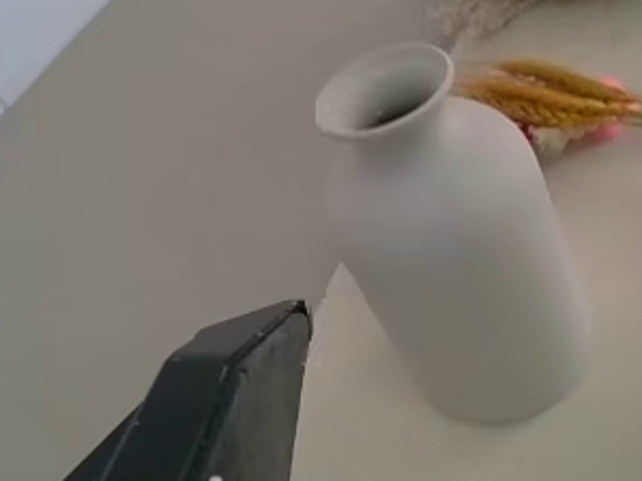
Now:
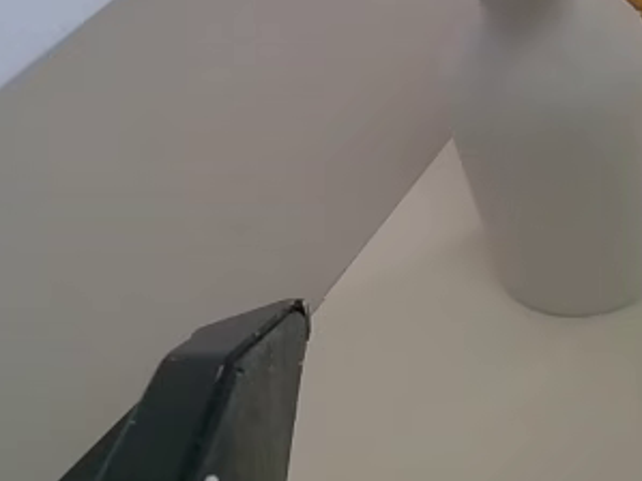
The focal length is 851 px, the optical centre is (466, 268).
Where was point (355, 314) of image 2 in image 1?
hidden
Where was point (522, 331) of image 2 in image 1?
[454, 445]
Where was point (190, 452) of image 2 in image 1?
on the gripper
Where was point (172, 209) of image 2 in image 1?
[74, 363]
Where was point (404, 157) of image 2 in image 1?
[305, 272]
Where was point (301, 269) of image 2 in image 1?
hidden
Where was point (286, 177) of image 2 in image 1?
[188, 310]
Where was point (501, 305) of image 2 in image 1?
[428, 420]
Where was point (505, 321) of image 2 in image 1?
[435, 436]
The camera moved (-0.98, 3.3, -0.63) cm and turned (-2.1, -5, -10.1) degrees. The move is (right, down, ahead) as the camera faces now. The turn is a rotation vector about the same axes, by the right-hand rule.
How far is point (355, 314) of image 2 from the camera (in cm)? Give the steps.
Same point in image 1: hidden, so can't triangulate
Depth by eye ≈ 38.1 cm
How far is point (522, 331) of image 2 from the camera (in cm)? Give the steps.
Same point in image 1: (454, 445)
Lens distortion: small
Without the rotation = (454, 445) rotated by (2.1, 5, 10.1) degrees = (500, 415)
Parallax in y = 415 - 331 = 84 px
Pixels from centre = 415 - 268 = 147 px
Depth = (focal length * move down - pixels from centre * move ahead) / parallax = (851 * 3.3 - 147 * (-0.63)) / 84 = (2808.3 - (-92.61)) / 84 = 2900.91 / 84 = 34.5 cm
